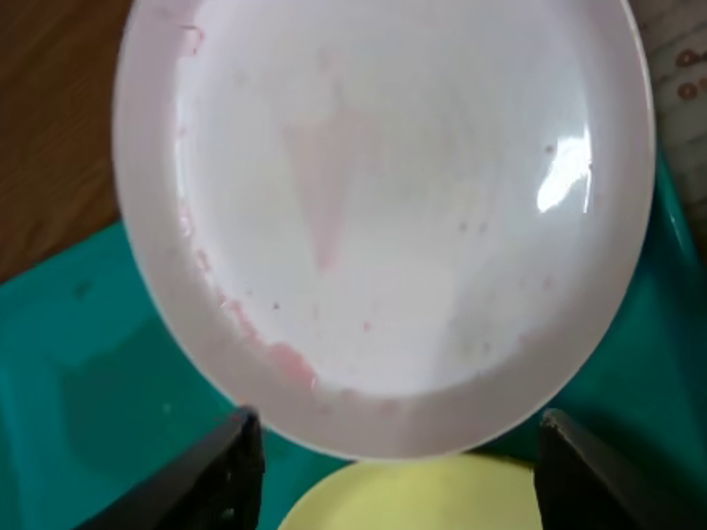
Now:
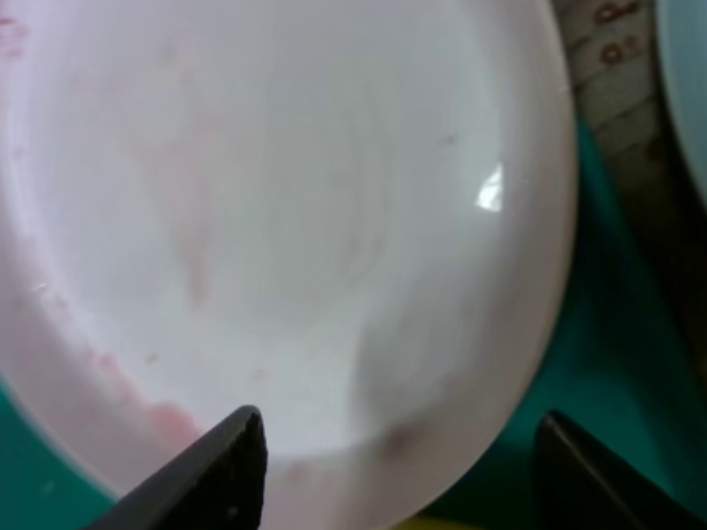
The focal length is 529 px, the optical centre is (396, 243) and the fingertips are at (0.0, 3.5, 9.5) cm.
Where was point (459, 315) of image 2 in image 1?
[541, 290]
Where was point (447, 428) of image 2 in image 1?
[518, 379]
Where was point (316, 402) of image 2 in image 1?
[409, 352]
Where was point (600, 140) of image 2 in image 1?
[672, 160]
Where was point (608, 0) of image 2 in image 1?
[689, 48]
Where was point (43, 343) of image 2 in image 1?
[184, 284]
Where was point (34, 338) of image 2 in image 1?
[178, 280]
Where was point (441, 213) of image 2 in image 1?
[534, 208]
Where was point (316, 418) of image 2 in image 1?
[408, 365]
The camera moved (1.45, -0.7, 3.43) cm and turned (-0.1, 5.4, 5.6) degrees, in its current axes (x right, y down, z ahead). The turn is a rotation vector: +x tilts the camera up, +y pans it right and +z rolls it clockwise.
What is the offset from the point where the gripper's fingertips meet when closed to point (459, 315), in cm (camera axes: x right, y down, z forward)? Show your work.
In image 1: (541, 290)
Lens distortion: small
Without the rotation = (541, 290) rotated by (0.1, -5.4, -5.6) degrees = (492, 276)
Shift in y = 276 - 315 = -39 px
Pixels from centre = 276 - 243 = 33 px
Depth = (focal length × move down - pixels from centre × move ahead) / shift = (529 × (-0.7) - 33 × 3.43) / (-39) = (-370.3 - 113.19) / (-39) = -483.49 / (-39) = 12.4 cm
Right of the camera = (x - centre x) × depth / focal length = (459 - 396) × 12.4 / 529 = 1.5 cm
Down from the camera = (y - centre y) × depth / focal length = (315 - 243) × 12.4 / 529 = 1.7 cm
Offset = (right, down, depth) - fingertips = (1.5, 1.7, 12.4) - (0.0, 3.5, 9.5) = (1.5, -1.8, 2.9) cm
If I closed now, would that point be between the fingertips? no
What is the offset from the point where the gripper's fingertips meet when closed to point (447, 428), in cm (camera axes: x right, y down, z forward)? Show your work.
In image 1: (518, 379)
Lens distortion: small
Without the rotation = (518, 379) rotated by (0.1, -5.4, -5.6) degrees = (479, 366)
Shift in y = 366 - 428 = -62 px
Pixels from centre = 366 - 243 = 123 px
Depth = (focal length × move down - pixels from centre × move ahead) / shift = (529 × (-0.7) - 123 × 3.43) / (-62) = (-370.3 - 421.89) / (-62) = -792.19 / (-62) = 12.8 cm
Right of the camera = (x - centre x) × depth / focal length = (447 - 396) × 12.8 / 529 = 1.2 cm
Down from the camera = (y - centre y) × depth / focal length = (428 - 243) × 12.8 / 529 = 4.5 cm
Offset = (right, down, depth) - fingertips = (1.2, 4.5, 12.8) - (0.0, 3.5, 9.5) = (1.2, 1.0, 3.3) cm
If I closed now, would that point be between the fingertips? no
